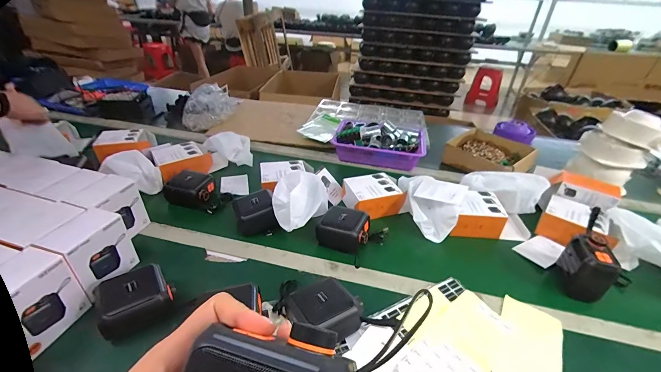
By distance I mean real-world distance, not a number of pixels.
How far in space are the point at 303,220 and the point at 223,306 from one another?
412 mm

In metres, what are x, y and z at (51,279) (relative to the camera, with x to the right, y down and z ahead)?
(-0.385, 0.129, 0.420)

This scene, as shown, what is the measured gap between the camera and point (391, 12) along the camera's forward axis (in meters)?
2.24

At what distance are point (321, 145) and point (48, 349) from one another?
785 mm

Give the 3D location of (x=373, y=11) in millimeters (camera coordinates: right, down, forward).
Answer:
(320, -1286, 2247)

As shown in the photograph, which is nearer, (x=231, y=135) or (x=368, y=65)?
(x=231, y=135)

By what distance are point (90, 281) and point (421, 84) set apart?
2.50 meters

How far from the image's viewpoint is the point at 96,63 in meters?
1.63

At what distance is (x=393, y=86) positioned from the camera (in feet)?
8.27

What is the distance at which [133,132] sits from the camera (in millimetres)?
919

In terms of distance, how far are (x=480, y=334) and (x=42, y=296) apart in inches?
24.57

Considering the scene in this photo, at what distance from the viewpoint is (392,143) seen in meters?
0.90

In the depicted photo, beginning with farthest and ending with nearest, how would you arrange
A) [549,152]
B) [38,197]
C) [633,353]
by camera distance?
[549,152] > [38,197] > [633,353]

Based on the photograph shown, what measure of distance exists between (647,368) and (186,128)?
1.25m

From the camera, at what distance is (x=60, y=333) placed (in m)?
0.45

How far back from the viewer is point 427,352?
1.435ft

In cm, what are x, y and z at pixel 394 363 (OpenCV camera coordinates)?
(8.9, 24.5, 42.0)

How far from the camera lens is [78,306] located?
18.36 inches

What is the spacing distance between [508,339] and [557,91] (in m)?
2.02

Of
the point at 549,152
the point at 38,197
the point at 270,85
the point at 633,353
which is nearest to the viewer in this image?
the point at 633,353

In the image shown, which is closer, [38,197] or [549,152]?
[38,197]

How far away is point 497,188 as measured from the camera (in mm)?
714

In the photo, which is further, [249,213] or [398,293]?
[249,213]
